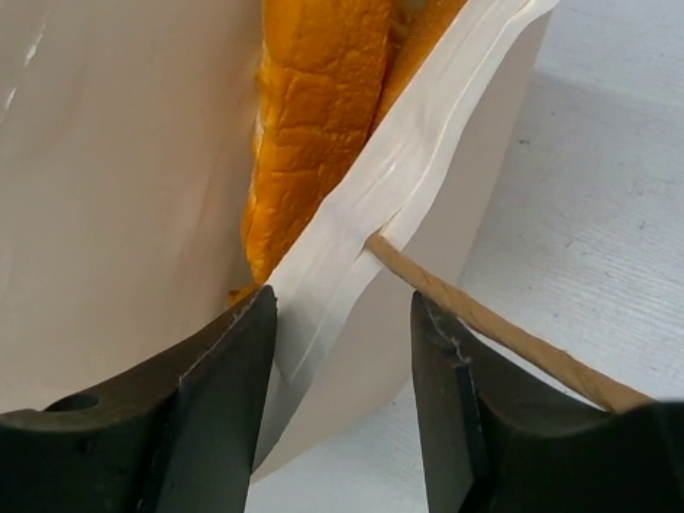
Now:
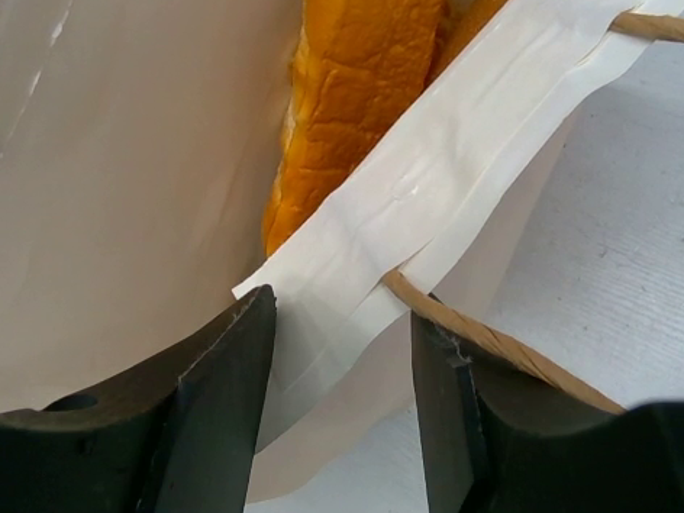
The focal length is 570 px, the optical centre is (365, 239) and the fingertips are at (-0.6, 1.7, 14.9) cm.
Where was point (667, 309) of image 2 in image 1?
[630, 292]
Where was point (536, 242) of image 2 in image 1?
[505, 236]
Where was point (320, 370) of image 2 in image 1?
[310, 361]
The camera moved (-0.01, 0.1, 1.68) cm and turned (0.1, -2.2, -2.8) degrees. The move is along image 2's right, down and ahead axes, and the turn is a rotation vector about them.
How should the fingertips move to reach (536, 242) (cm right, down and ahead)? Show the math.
In image 1: (505, 236)
Lens distortion: small
Corrected for the turn = (505, 236) rotated by (-0.1, 2.2, 2.8) degrees = (528, 244)
Disparity in x = 528 − 536 = -8 px, too small to triangulate
Depth by eye ≈ 37.3 cm
Right of the camera = (x − centre x) × depth ÷ focal length = (536 − 365) × 37.3 ÷ 570 = 11.2 cm
Down from the camera = (y − centre y) × depth ÷ focal length = (242 − 239) × 37.3 ÷ 570 = 0.2 cm
Offset = (right, down, depth) − fingertips = (11.2, 0.2, 37.3) − (-0.6, 1.7, 14.9) = (11.8, -1.5, 22.4) cm
Between the fingers? no
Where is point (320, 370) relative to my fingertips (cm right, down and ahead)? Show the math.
In image 1: (310, 361)
Lens distortion: small
Corrected for the turn = (310, 361) rotated by (-0.1, 2.2, 2.8) degrees = (326, 359)
Disparity in y = 359 − 370 = -11 px
Pixels from centre = 359 − 239 = 120 px
Depth = (focal length × move down − pixels from centre × move ahead) ÷ disparity = (570 × 0.1 − 120 × 1.68) ÷ (-11) = (57 − 201.6) ÷ (-11) = -144.6 ÷ (-11) = 13.1 cm
Right of the camera = (x − centre x) × depth ÷ focal length = (320 − 365) × 13.1 ÷ 570 = -1.0 cm
Down from the camera = (y − centre y) × depth ÷ focal length = (370 − 239) × 13.1 ÷ 570 = 3.0 cm
Offset = (right, down, depth) − fingertips = (-1.0, 3.0, 13.1) − (-0.6, 1.7, 14.9) = (-0.4, 1.3, -1.8) cm
Between the fingers? yes
